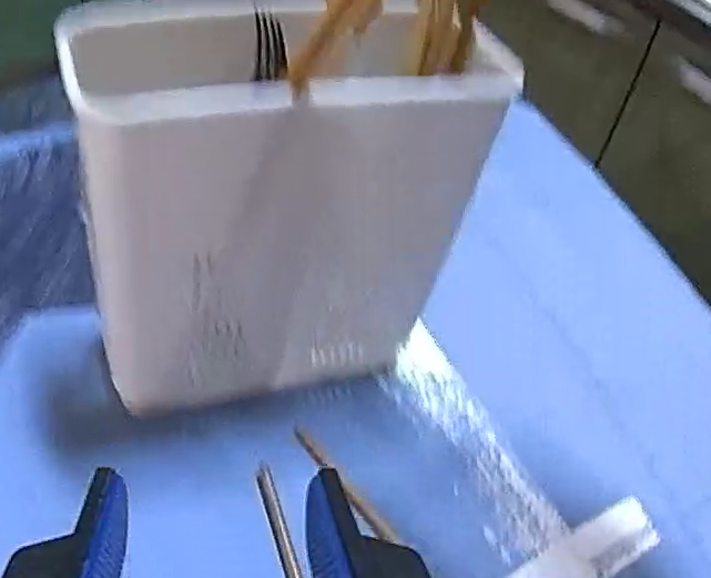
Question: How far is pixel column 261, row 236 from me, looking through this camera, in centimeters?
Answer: 21.8

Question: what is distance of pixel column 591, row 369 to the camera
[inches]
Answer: 13.9

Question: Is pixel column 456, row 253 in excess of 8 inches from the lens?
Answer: yes

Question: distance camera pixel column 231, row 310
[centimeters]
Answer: 24.4

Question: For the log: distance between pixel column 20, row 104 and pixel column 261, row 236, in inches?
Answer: 63.7

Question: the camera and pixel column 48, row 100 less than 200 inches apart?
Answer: yes

